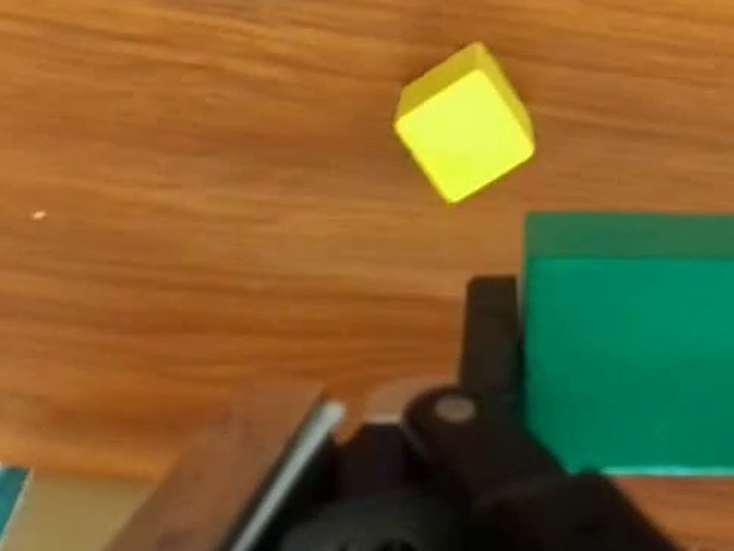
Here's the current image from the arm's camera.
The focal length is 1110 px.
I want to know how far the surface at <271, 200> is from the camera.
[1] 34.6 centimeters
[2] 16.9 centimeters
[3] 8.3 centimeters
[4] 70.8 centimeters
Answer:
1
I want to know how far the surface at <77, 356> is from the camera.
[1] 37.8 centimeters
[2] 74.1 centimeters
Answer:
1
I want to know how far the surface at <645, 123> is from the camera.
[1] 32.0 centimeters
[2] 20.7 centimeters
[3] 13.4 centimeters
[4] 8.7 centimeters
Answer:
1
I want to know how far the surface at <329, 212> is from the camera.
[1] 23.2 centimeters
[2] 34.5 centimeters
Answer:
2
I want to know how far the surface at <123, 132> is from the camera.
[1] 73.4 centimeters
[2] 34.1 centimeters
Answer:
2
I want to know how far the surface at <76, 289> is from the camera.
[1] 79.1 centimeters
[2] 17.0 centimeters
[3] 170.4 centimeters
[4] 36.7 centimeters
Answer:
4
